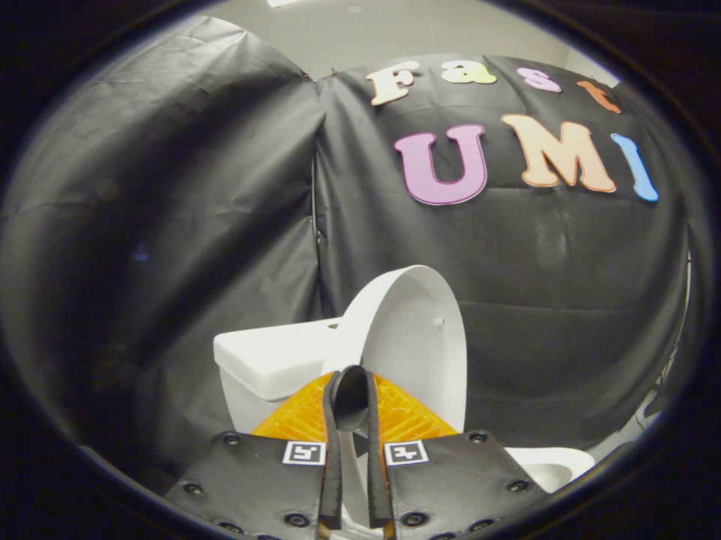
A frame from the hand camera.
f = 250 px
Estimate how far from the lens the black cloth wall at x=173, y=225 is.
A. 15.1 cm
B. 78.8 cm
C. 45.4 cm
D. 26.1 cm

C.

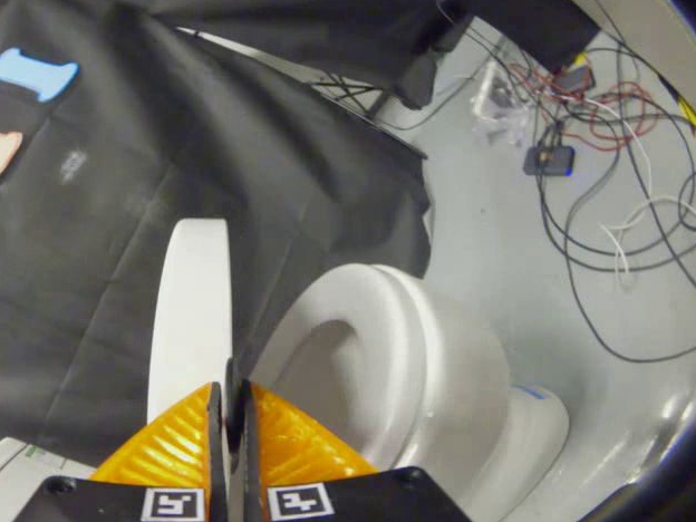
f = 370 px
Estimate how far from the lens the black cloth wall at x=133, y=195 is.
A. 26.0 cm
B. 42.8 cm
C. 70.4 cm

C.

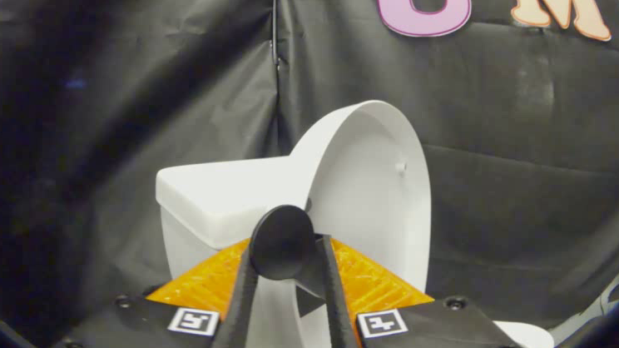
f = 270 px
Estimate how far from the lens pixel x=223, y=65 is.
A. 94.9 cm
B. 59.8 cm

B.

